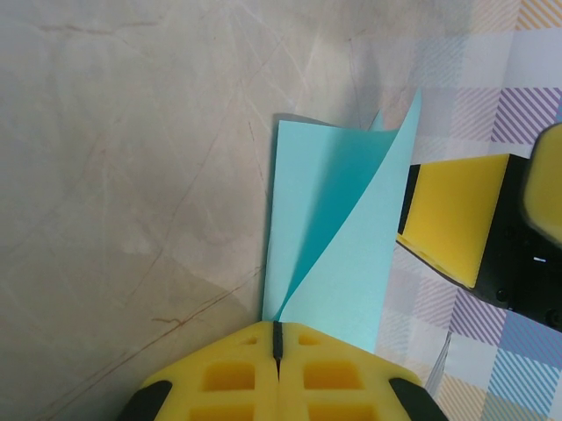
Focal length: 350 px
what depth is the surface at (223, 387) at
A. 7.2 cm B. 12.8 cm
A. 7.2 cm
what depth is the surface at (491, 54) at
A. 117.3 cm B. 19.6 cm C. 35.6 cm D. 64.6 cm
C. 35.6 cm
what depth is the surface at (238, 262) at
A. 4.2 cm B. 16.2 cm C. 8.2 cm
C. 8.2 cm
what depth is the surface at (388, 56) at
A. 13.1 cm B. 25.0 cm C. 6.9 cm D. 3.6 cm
A. 13.1 cm
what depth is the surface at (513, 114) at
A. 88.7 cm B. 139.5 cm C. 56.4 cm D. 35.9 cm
C. 56.4 cm
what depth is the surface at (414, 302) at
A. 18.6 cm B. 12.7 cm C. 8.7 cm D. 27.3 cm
D. 27.3 cm
